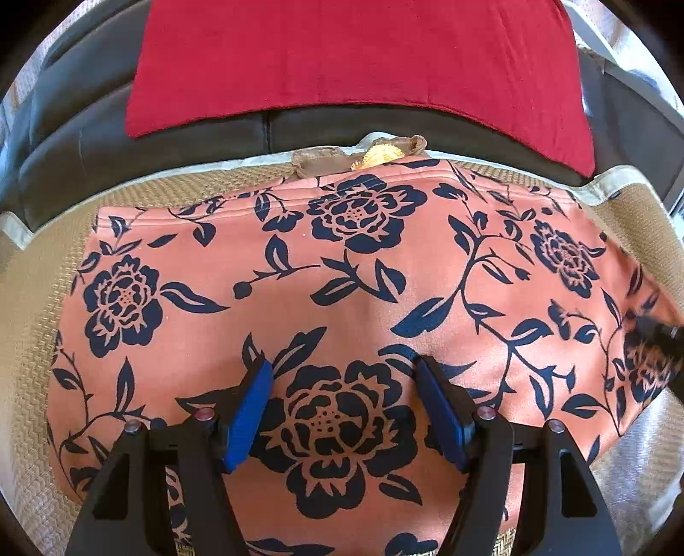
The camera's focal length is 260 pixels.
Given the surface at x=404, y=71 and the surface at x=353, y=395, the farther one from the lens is the surface at x=404, y=71.
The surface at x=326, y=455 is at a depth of 93 mm.
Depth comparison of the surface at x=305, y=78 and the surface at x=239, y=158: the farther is the surface at x=239, y=158.
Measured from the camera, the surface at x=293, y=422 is 100 mm away.
